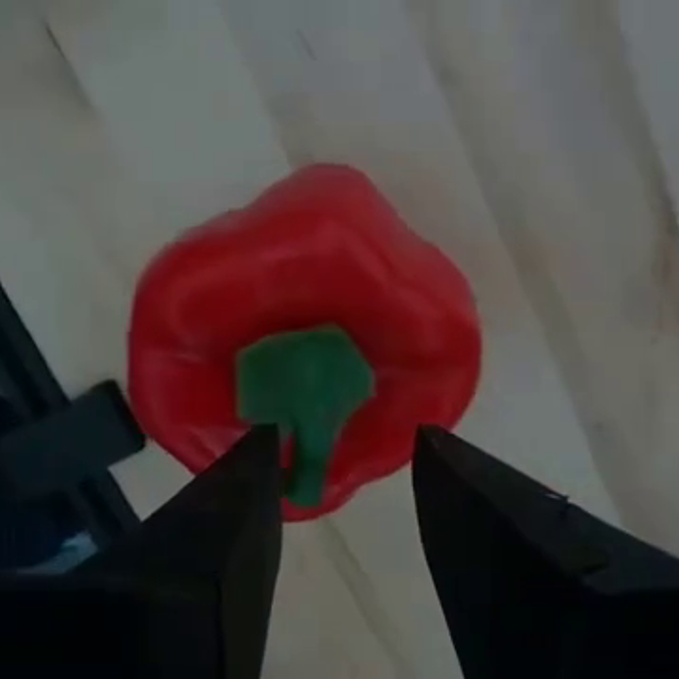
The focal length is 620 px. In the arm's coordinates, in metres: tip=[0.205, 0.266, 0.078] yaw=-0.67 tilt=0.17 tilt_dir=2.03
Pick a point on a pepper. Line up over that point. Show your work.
Pepper: pixel (308, 329)
Spot straight below the gripper: (356, 423)
Offset right in the image ≈ -0.009 m
Offset up in the image ≈ 0.018 m
Image right, in the arm's axes = (cos(yaw), sin(yaw)) = (cos(-0.67), sin(-0.67)) = (0.784, -0.621)
Image up, in the arm's axes = (-sin(yaw), cos(yaw)) = (0.621, 0.784)
Move = offset right * image right + offset up * image up = -0.009 * (0.784, -0.621) + 0.018 * (0.621, 0.784) = (0.004, 0.020) m
New position = tip + move = (0.205, 0.266) + (0.004, 0.020) = (0.209, 0.286) m
Length of the move = sqrt(0.004^2 + 0.020^2) = 0.02040 m
Already lined up (within 0.02 m)? 0.02040 >= 0.02, so no
